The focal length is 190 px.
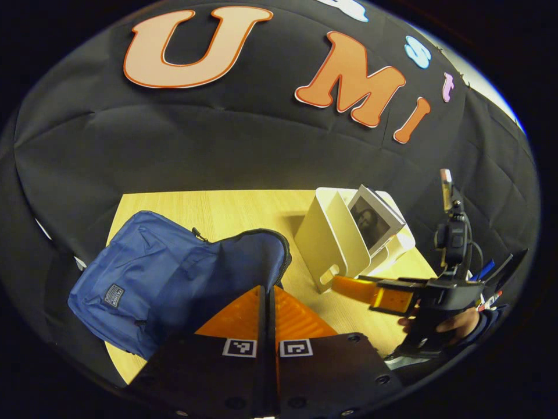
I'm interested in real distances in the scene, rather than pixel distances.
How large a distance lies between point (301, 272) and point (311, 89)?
0.571 metres

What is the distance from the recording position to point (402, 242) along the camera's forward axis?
0.479 metres

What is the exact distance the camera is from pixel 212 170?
56.6 centimetres

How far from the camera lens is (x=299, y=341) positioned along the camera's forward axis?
0.064 metres

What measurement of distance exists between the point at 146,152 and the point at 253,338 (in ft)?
1.857

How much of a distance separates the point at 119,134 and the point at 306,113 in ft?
1.753

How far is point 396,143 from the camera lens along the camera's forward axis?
686 millimetres

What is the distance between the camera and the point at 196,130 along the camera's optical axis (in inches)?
16.70

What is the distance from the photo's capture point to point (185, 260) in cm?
31.3

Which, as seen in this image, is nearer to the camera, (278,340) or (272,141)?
(278,340)

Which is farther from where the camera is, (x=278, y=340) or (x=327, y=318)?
(x=327, y=318)

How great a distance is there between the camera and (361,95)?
1.414 ft

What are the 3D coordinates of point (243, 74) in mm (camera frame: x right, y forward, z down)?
(-71, 323, -362)

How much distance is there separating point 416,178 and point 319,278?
44.45 inches

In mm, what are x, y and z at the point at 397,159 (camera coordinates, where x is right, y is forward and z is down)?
(625, 795, -294)

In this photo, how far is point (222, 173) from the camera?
59.0cm

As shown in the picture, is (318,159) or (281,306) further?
(318,159)

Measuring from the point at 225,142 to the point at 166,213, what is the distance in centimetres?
30.9

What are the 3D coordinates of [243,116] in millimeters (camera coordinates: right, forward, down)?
(-89, 432, -284)

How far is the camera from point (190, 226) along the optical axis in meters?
0.506

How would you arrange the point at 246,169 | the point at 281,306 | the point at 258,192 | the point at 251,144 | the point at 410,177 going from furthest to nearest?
the point at 410,177 → the point at 258,192 → the point at 246,169 → the point at 251,144 → the point at 281,306

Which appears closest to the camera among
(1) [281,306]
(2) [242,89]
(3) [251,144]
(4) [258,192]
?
(1) [281,306]

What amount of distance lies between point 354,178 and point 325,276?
59.2cm
